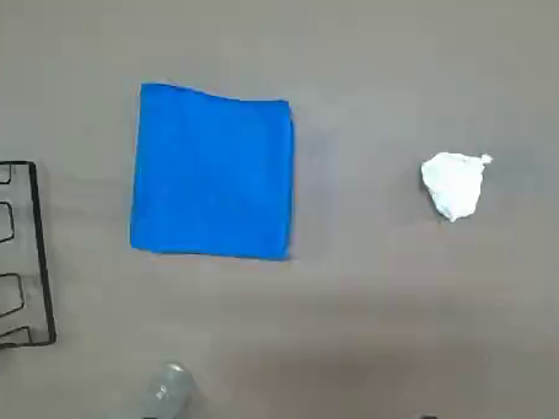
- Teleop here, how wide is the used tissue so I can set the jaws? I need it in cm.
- ~7 cm.
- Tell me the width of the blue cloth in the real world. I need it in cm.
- ~18 cm.
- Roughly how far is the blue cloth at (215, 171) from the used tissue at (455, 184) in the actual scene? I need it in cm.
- ~28 cm.
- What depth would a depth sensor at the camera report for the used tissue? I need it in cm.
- ~55 cm.
